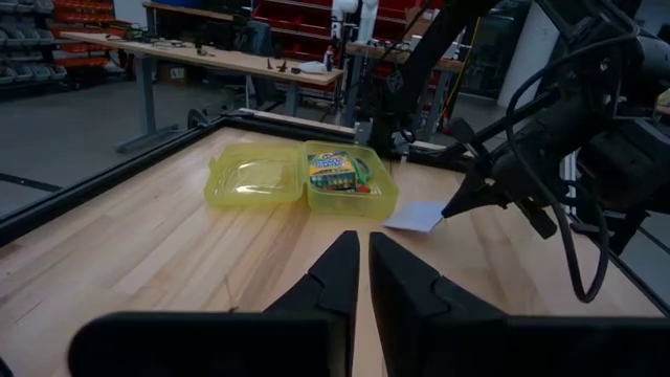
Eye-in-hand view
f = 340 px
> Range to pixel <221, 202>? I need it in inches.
around 19.0 in
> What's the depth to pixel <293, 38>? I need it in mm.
around 3569 mm
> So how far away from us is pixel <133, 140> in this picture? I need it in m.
around 2.616 m
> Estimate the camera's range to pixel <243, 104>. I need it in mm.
around 3617 mm
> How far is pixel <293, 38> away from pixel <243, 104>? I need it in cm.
around 87.6 cm
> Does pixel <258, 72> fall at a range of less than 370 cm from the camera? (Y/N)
Y
